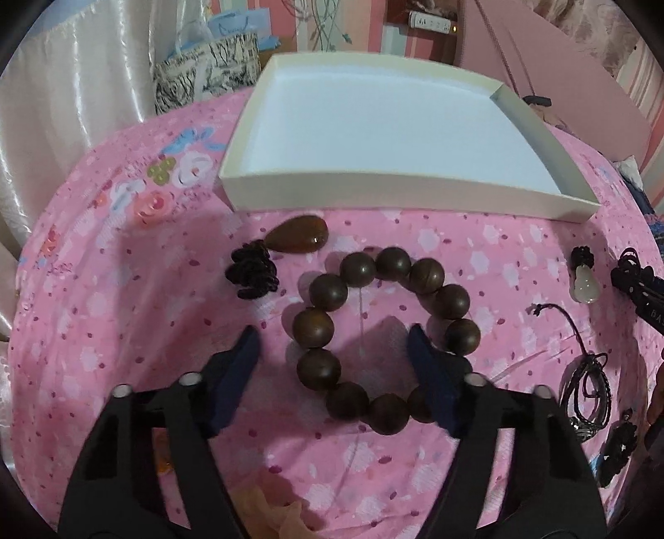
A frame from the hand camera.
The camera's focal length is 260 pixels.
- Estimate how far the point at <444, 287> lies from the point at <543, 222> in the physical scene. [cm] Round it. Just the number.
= 14
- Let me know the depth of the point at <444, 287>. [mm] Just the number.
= 126
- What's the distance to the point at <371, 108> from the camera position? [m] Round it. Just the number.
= 0.22
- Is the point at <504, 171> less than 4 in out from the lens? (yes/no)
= no
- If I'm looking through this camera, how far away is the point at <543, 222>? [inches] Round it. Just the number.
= 6
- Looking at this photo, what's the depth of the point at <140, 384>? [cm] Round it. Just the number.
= 10
